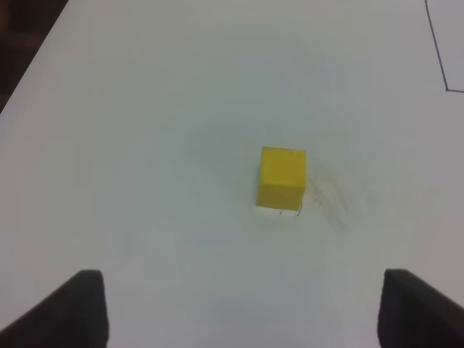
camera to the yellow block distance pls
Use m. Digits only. 0.365
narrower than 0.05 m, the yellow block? Yes
